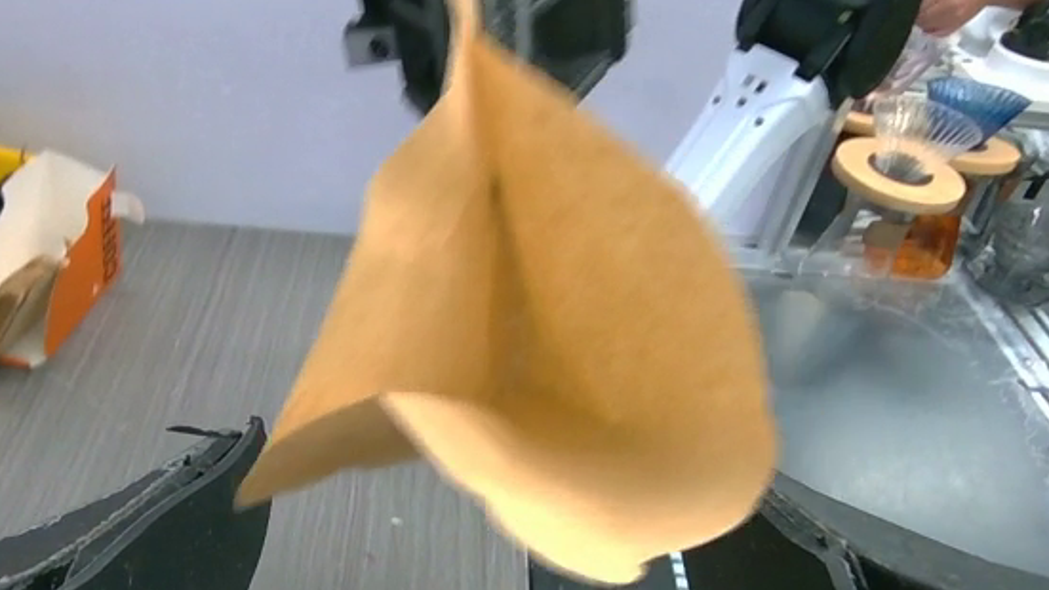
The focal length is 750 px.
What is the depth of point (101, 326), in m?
0.67
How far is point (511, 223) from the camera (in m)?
0.10
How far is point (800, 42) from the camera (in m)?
0.46
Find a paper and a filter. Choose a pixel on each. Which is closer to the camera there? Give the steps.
Paper: at (537, 330), depth ≈ 10.6 cm
Filter: at (990, 105), depth ≈ 73.1 cm
Comparison: 10.6 < 73.1
Closer: paper
